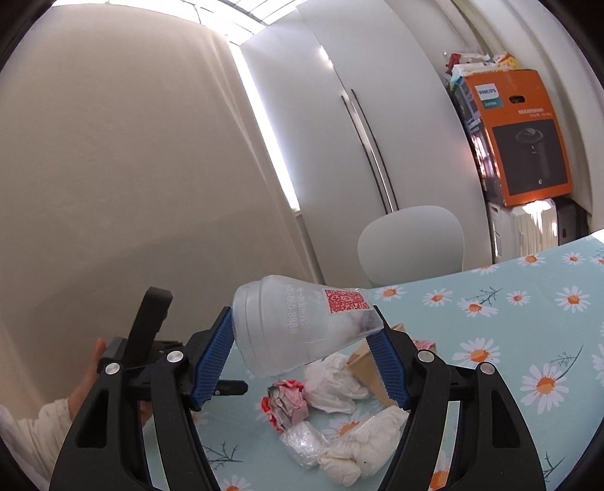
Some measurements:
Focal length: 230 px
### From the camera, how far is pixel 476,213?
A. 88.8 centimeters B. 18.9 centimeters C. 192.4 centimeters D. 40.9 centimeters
A

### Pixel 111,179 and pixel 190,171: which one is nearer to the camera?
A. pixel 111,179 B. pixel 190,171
A

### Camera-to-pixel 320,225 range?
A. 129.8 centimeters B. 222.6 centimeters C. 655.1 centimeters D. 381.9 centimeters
A

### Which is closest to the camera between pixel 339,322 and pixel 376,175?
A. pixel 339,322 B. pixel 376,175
A

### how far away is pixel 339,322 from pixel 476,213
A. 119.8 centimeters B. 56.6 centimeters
A

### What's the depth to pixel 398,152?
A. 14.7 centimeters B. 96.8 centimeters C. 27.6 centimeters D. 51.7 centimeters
B

